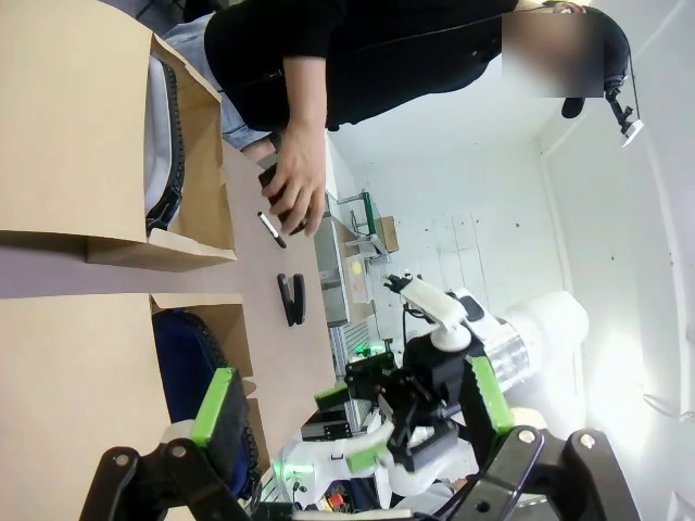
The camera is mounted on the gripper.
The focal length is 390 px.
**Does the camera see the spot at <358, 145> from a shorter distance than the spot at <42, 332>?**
No

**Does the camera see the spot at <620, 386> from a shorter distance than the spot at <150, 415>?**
No

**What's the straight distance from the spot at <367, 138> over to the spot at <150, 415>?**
2.96 m

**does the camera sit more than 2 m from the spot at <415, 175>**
Yes

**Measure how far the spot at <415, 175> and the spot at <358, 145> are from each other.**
0.59 m

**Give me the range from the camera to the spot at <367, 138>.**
3.00 m

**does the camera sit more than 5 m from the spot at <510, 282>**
No

